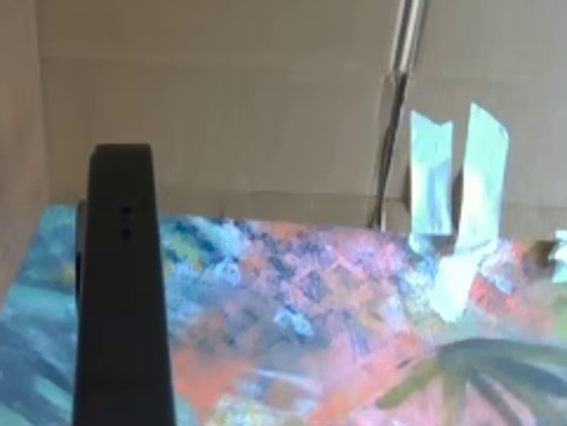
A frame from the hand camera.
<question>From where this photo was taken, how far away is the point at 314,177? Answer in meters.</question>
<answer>1.018 m</answer>
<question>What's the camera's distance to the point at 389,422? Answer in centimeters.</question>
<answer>126.0 cm</answer>
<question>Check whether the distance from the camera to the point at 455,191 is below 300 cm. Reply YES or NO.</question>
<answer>YES</answer>
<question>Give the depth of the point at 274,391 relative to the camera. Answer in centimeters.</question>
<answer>122.6 cm</answer>
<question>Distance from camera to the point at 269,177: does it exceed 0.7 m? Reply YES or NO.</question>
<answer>YES</answer>
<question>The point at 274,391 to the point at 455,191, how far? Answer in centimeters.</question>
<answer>43.1 cm</answer>
